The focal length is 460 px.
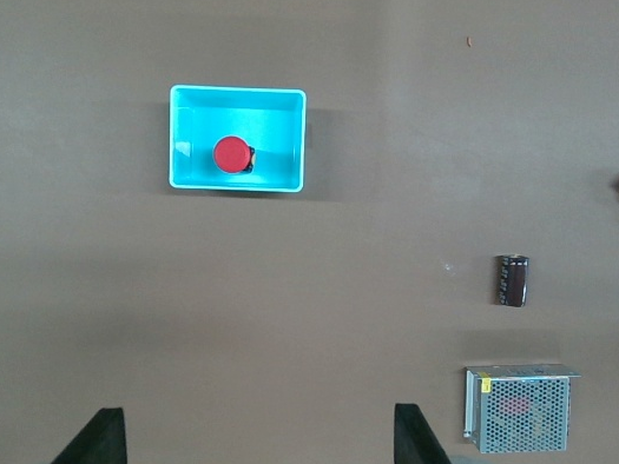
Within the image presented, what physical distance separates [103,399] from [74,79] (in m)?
0.41

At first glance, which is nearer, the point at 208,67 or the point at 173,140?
the point at 173,140

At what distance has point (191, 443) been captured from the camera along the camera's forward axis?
0.59 m

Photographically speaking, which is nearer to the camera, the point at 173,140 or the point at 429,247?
the point at 173,140

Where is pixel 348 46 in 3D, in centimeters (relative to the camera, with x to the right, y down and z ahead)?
(4.6, -22.2, 55.4)

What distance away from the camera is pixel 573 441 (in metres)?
0.62

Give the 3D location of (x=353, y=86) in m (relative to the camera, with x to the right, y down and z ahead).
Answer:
(0.052, -0.176, 0.559)

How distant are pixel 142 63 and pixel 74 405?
44.8 cm

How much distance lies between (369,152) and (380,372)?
0.28 meters

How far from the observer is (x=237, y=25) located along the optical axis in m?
0.55

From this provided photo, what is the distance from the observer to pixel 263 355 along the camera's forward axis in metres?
0.59

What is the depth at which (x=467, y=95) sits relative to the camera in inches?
22.29

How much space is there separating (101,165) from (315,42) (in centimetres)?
29.9

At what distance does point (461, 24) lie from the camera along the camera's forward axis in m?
0.56

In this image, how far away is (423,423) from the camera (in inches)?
5.30

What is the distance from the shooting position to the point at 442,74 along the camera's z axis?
1.844 feet

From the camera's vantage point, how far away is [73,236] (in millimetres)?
560

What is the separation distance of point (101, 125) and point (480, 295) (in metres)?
0.52

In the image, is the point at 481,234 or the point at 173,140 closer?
the point at 173,140

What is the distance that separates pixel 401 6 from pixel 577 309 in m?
0.44

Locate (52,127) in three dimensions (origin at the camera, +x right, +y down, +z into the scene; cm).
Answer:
(-31.4, -12.7, 54.6)
